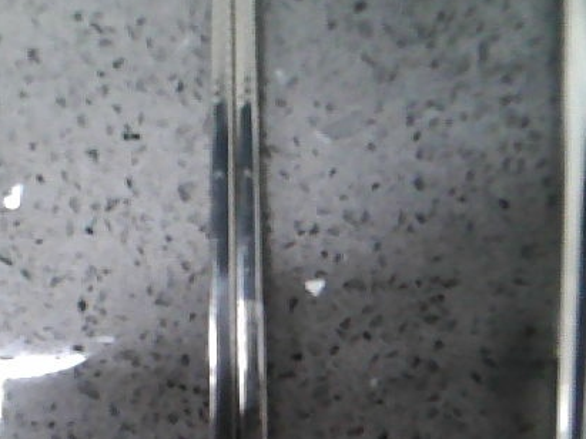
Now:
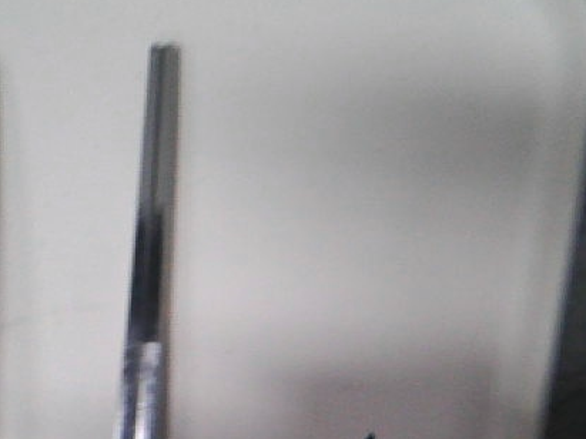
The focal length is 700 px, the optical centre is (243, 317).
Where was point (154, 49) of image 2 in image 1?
out of view
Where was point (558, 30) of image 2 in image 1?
out of view
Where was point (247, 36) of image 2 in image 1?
out of view
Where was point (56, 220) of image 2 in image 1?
out of view
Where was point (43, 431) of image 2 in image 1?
out of view
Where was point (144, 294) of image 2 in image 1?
out of view
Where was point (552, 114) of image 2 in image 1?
out of view
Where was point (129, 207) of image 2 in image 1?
out of view
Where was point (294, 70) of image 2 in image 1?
out of view
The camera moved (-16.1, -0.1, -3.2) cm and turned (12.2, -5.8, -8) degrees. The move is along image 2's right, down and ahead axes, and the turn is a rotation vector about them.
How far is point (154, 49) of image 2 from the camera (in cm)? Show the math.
In image 1: out of view, so can't triangulate
Depth by eye ≈ 18.3 cm
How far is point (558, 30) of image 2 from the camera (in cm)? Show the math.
In image 1: out of view, so can't triangulate
Depth by eye ≈ 16.6 cm
